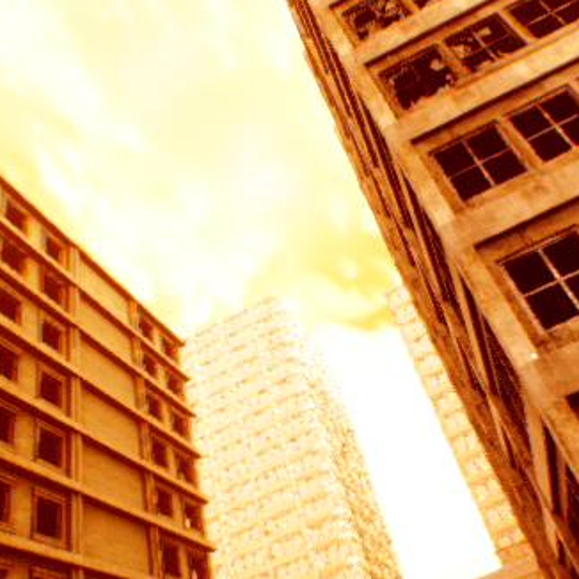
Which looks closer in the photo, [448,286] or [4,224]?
[448,286]

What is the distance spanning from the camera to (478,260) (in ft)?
28.6

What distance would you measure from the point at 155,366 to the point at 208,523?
41627mm

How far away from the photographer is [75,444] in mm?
24411

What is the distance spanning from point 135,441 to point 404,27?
23213 millimetres

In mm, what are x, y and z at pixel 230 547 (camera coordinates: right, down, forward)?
(-7139, 31358, 65808)

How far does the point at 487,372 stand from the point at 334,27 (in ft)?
29.2

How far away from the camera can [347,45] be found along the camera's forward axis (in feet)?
45.6

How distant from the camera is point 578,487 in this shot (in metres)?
7.67

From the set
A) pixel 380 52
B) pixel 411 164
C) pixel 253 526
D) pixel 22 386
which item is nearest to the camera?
pixel 411 164

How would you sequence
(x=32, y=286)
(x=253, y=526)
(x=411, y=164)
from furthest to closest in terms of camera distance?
(x=253, y=526), (x=32, y=286), (x=411, y=164)

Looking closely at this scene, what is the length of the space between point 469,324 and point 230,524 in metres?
64.8

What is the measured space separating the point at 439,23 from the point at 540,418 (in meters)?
9.28

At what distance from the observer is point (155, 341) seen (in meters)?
37.3

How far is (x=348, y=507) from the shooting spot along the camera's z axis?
6694cm

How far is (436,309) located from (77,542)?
16.0m

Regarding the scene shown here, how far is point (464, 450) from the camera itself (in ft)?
200

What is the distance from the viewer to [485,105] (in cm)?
1085

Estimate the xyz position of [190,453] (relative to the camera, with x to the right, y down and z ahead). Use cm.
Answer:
(-578, 996, 3368)

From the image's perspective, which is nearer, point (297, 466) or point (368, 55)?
point (368, 55)

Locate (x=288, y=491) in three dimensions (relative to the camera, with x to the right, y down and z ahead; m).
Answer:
(-0.04, 24.93, 67.21)

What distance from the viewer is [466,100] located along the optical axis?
436 inches

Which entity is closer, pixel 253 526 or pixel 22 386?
pixel 22 386
